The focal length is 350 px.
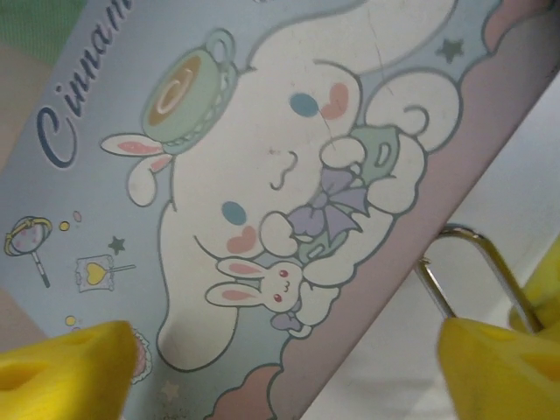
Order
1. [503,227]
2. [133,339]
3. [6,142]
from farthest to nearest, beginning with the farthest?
[6,142] > [503,227] > [133,339]

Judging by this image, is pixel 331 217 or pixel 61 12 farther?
pixel 61 12

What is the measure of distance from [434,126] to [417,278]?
89 millimetres

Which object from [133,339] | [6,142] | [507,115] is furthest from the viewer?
[6,142]

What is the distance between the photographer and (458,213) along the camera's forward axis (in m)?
0.145

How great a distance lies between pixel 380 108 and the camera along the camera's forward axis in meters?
0.083

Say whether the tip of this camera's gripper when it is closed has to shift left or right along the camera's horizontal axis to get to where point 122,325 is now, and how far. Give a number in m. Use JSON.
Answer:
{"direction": "left", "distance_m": 0.044}

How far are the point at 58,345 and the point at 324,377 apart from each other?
63 mm

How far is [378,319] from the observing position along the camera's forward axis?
155mm

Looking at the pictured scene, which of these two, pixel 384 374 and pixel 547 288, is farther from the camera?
pixel 384 374

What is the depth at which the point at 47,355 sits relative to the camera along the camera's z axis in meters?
0.072

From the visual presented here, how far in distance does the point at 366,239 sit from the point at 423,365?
0.098 metres

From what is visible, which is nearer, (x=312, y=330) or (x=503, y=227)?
(x=312, y=330)

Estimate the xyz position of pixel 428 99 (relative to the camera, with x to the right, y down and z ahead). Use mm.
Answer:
(34, -26, 79)

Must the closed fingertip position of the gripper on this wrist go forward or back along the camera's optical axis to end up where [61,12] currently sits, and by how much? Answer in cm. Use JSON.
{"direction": "forward", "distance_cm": 4.9}

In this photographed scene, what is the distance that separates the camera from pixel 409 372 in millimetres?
150

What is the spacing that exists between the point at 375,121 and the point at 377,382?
4.90 inches

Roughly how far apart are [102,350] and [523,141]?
164mm

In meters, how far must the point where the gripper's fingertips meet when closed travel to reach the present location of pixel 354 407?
0.092

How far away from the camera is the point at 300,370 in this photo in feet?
0.292

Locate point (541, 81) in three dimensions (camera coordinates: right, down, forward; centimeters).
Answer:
(5.5, -2.7, 7.2)

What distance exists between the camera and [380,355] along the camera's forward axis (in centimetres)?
15.4

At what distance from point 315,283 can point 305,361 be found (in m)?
0.021

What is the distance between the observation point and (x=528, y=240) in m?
0.137

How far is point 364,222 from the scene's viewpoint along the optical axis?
0.277 ft

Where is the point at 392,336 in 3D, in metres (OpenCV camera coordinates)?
(0.050, 0.057, 0.153)

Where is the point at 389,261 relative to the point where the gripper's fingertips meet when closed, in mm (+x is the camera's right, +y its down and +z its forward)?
(25, -22, -11)
